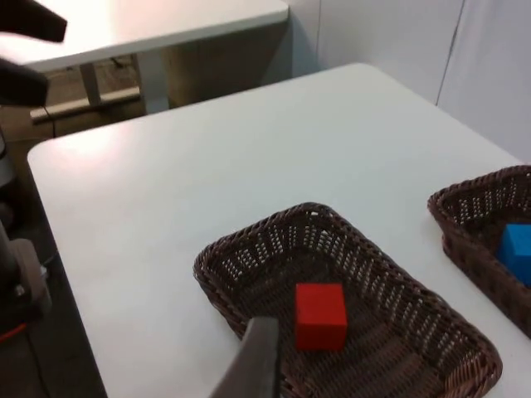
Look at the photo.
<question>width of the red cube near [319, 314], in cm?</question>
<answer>Maybe 5.1 centimeters.</answer>
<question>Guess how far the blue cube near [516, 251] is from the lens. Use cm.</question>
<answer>The camera is 56.9 centimeters from the blue cube near [516, 251].</answer>
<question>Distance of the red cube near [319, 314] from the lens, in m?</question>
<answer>0.506 meters.</answer>
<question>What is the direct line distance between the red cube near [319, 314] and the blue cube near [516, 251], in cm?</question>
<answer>roughly 24.2 centimeters</answer>
